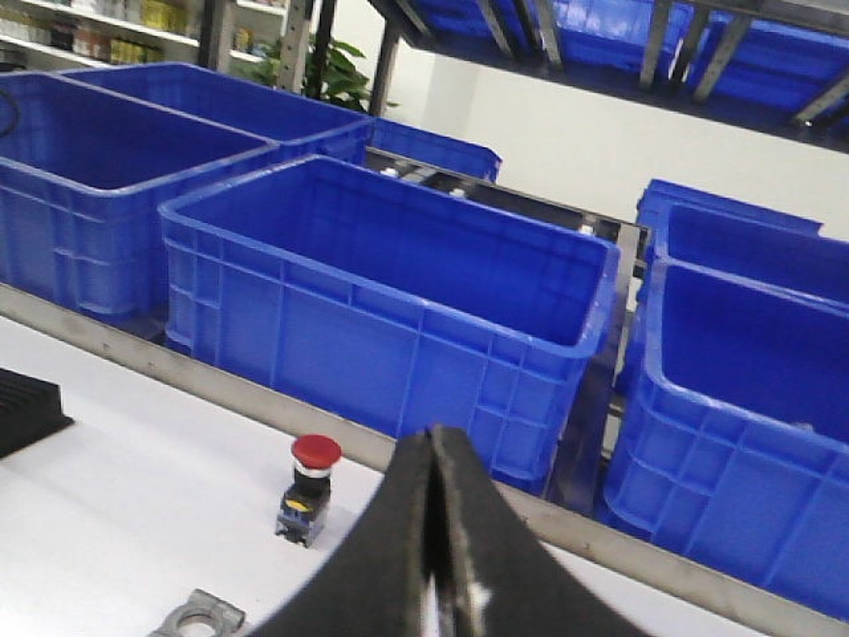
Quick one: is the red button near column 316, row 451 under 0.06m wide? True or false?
true

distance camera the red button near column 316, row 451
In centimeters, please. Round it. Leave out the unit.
49

